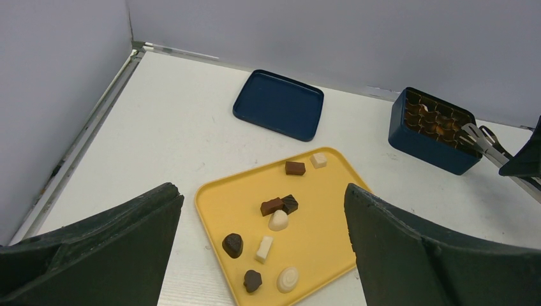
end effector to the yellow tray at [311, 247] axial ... 8.4 cm
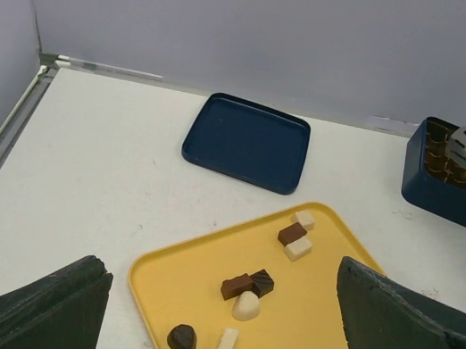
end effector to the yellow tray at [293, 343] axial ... 8.6 cm
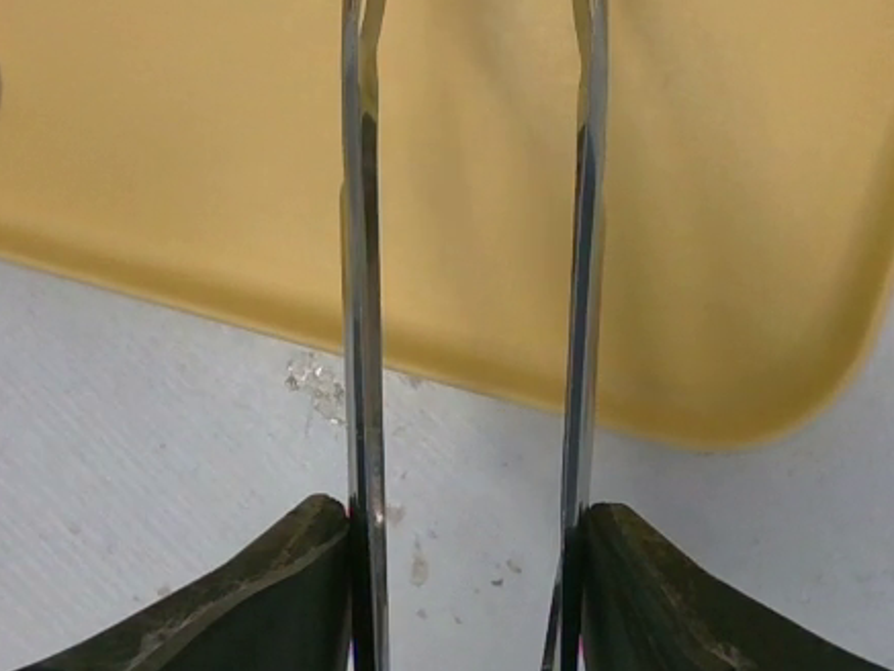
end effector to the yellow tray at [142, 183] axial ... 9.4 cm
